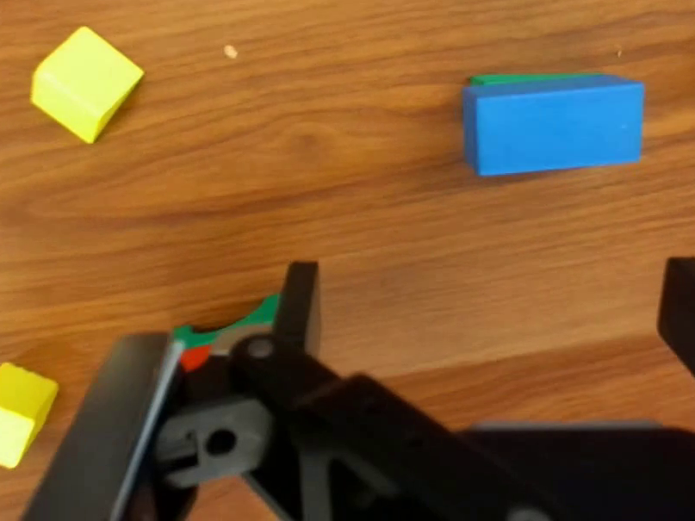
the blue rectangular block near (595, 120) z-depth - 24.4cm
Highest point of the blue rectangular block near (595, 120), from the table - 5.1cm
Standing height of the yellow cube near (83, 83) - 2.2cm
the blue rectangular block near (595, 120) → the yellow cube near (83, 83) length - 20.8cm
